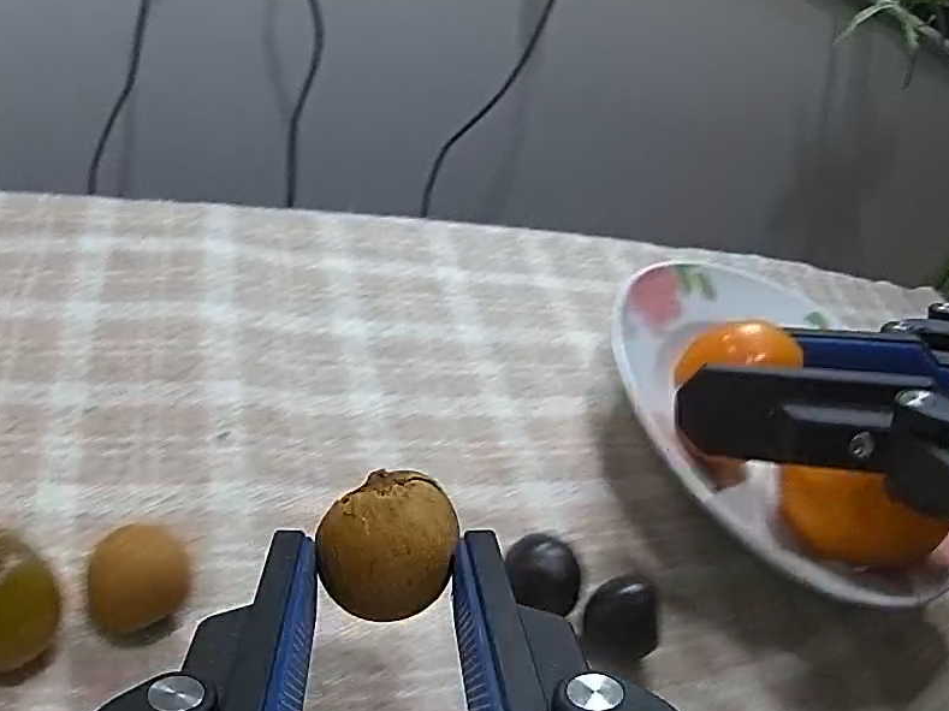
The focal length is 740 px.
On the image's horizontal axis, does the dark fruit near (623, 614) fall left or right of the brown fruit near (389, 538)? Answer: right
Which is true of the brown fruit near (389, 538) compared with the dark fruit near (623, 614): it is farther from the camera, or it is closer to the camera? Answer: closer
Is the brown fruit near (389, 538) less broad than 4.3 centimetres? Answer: yes
